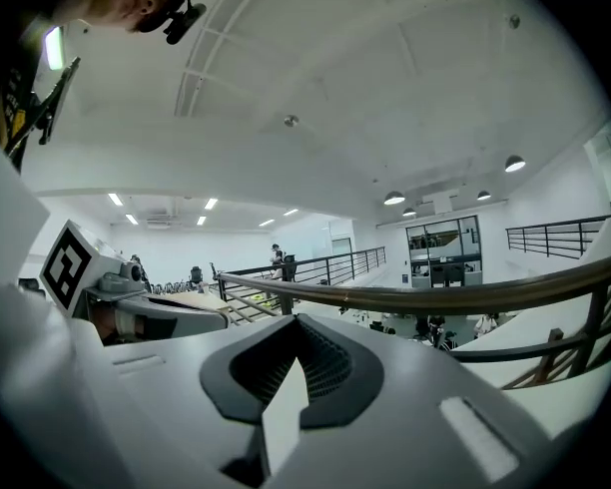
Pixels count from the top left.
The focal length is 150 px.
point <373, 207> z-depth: 603 centimeters
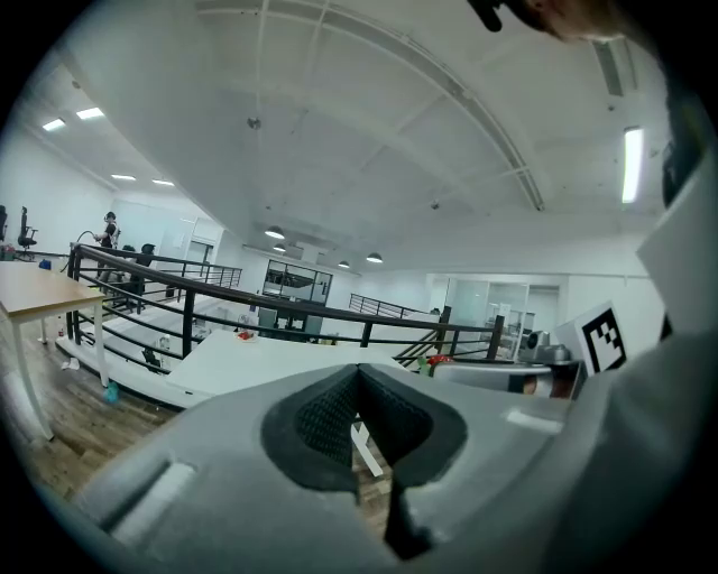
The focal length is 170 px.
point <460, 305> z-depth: 556 centimeters
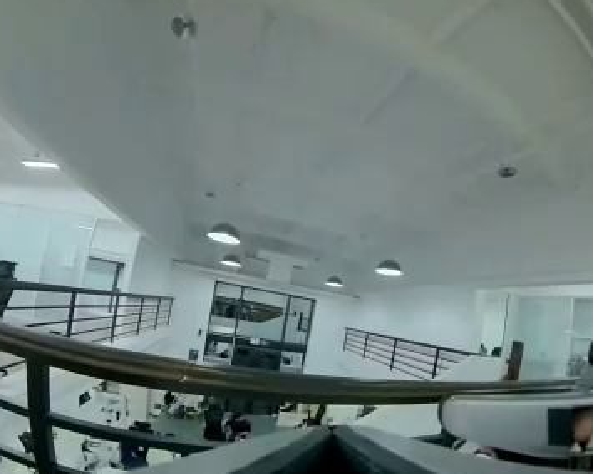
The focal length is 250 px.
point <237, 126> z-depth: 373 centimeters
